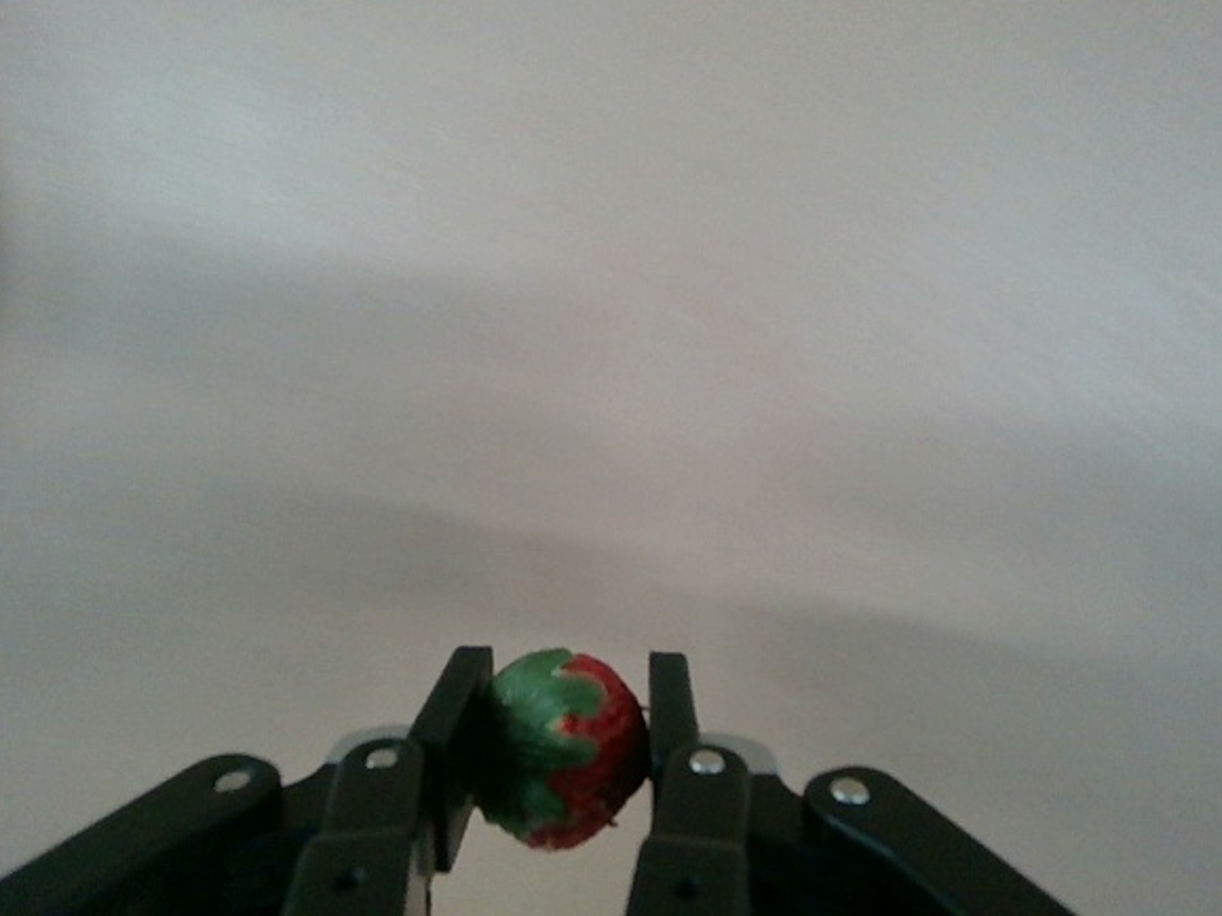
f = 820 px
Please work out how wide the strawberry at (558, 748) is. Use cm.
3.0 centimeters.
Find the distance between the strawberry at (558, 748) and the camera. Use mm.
127 millimeters.
